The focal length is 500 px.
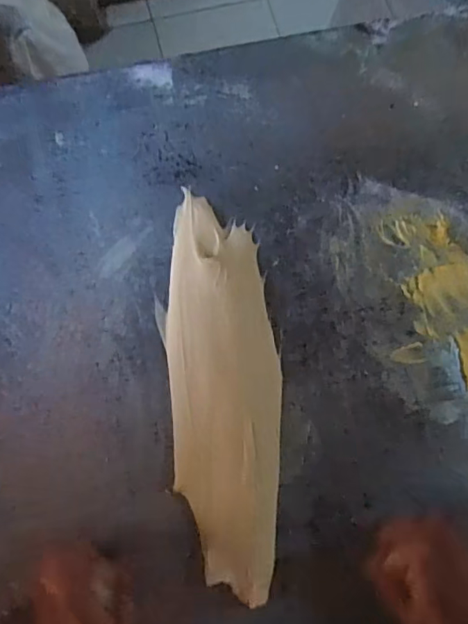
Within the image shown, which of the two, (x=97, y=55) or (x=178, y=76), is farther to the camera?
(x=97, y=55)

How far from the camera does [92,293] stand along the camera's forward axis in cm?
47.9

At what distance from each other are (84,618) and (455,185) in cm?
51.6

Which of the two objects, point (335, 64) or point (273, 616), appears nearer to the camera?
point (273, 616)

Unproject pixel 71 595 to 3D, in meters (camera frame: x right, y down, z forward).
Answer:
(-0.120, 0.209, 0.368)

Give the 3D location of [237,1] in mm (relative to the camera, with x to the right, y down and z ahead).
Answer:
(11, -1124, 1805)

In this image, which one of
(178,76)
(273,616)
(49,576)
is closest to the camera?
(49,576)

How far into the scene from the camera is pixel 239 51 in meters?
0.56

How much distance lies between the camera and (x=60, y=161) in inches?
20.49

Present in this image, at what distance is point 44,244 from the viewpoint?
49.1 cm

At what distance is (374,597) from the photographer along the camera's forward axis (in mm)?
408

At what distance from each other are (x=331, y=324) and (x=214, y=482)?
18.0 centimetres

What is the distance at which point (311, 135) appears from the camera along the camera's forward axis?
0.53 metres

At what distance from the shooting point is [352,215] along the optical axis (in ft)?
1.66

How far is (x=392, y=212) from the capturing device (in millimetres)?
505

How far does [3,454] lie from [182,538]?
0.17 meters

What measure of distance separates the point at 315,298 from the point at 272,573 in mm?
245

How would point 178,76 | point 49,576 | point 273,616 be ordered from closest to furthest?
point 49,576, point 273,616, point 178,76

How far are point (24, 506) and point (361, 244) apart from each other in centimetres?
39.3

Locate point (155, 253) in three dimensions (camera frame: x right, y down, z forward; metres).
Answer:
(-0.077, -0.058, 0.489)

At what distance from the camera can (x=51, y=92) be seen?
0.54m

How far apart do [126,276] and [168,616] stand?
297 millimetres
